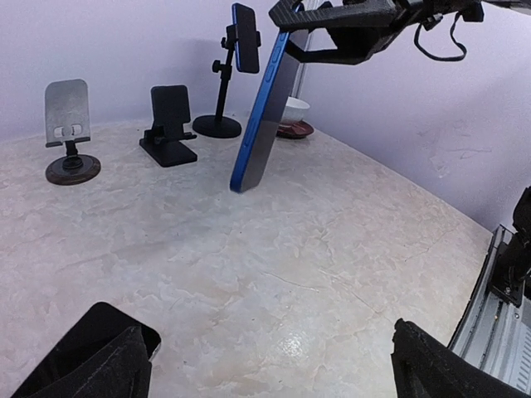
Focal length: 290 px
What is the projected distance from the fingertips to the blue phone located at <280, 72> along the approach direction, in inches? Approx. 5.7 inches.
